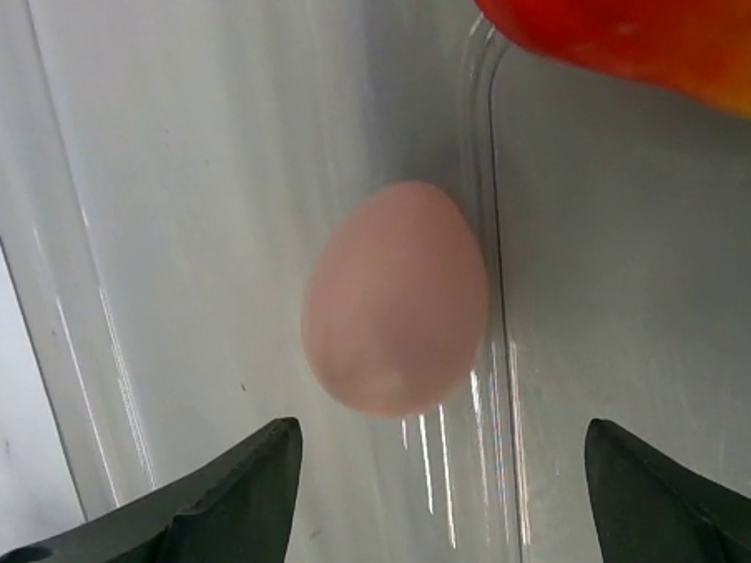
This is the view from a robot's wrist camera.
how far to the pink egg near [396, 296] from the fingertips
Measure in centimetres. 3.3 cm.
